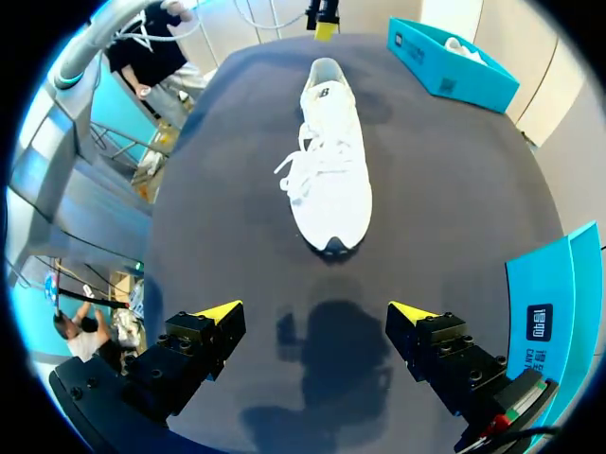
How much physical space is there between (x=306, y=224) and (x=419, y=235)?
156mm

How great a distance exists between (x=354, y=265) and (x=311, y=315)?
0.269 ft

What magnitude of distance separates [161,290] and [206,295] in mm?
110

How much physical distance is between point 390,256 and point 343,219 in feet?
0.297

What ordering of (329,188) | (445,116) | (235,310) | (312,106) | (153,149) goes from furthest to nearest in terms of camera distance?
(153,149) → (445,116) → (312,106) → (329,188) → (235,310)

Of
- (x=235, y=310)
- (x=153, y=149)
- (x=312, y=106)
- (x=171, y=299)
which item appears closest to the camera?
(x=235, y=310)

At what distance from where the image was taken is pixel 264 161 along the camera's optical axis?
1.018 feet

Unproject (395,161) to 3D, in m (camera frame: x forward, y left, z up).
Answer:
(0.286, -0.126, 0.114)

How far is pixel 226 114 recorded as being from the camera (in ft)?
1.227

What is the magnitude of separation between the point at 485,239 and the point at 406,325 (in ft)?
0.883

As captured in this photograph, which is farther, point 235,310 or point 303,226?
point 303,226

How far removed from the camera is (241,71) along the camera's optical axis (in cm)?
45.9

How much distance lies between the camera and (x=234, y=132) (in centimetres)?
34.6

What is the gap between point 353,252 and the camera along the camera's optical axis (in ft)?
0.819

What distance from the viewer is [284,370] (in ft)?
0.689

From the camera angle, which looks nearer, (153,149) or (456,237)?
(456,237)

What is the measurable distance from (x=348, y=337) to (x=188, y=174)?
1.304 ft

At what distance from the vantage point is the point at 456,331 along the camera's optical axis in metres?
0.061

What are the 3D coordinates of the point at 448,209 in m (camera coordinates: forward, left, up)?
(0.253, -0.199, 0.035)

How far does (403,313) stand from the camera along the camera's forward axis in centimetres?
8.9

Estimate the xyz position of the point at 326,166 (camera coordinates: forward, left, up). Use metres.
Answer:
(0.206, -0.011, 0.071)

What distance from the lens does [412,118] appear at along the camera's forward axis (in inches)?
12.39

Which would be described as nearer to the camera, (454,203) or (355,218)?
(355,218)
